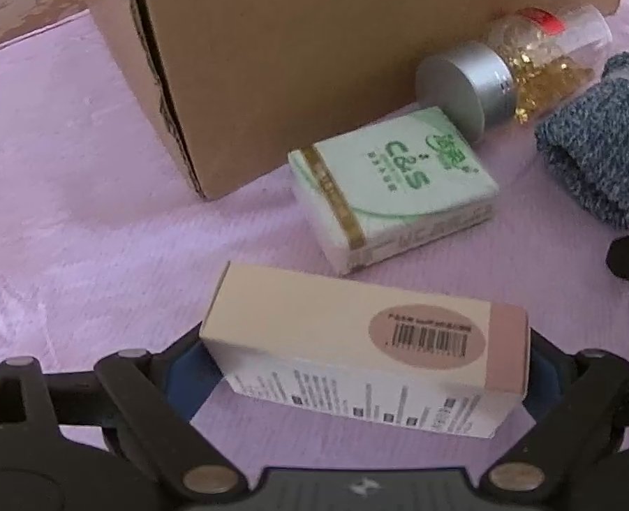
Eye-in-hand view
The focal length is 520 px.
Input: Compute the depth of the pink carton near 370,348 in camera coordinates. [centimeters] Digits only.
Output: 11.8
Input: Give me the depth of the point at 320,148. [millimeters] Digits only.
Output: 180
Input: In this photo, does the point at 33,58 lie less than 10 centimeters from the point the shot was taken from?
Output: no
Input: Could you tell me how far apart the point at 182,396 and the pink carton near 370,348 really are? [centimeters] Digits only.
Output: 4.5
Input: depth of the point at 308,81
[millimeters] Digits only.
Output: 175
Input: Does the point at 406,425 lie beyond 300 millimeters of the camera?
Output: no
